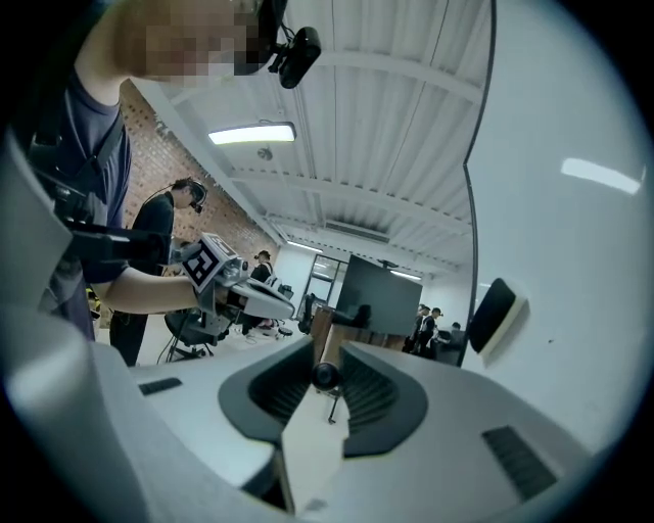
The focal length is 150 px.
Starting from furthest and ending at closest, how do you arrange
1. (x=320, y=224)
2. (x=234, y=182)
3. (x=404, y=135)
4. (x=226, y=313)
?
1. (x=320, y=224)
2. (x=234, y=182)
3. (x=404, y=135)
4. (x=226, y=313)

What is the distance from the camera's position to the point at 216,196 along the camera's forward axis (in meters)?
2.487

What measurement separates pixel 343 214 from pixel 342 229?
339 mm

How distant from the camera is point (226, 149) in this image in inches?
81.17

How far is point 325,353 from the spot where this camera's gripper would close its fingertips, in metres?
2.256

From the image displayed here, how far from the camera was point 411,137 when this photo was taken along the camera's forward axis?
1239 mm

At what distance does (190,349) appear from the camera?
1.240m

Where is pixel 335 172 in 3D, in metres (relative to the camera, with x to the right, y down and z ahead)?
(0.168, -1.315, 2.114)

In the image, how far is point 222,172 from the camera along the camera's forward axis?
2395 millimetres

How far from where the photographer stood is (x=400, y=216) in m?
2.636

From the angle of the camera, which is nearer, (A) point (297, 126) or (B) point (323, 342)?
(A) point (297, 126)

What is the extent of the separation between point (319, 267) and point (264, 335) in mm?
2437

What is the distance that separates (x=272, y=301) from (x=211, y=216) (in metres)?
3.202

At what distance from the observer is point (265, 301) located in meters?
0.232

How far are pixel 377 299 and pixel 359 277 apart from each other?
1.177ft

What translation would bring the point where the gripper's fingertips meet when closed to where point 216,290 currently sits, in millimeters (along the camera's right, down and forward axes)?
(-160, -7, 102)

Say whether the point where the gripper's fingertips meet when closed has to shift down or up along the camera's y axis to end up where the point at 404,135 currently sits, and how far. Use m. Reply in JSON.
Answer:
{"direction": "up", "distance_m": 1.355}

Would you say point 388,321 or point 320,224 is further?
point 320,224

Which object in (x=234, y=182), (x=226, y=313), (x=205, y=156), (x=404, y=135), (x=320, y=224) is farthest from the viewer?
(x=320, y=224)

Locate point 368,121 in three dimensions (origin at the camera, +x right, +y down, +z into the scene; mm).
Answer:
(451, -1434, 1240)

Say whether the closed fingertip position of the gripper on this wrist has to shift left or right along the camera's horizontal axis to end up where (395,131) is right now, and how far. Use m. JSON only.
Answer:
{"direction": "right", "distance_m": 0.748}

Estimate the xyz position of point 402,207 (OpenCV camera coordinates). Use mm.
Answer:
(1214, -825, 2206)

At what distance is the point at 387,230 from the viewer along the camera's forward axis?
3.260 m

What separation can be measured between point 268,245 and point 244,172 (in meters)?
2.436

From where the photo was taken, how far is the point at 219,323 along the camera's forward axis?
8.81 inches

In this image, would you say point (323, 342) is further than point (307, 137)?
Yes

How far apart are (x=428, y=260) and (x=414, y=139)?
10.959 feet
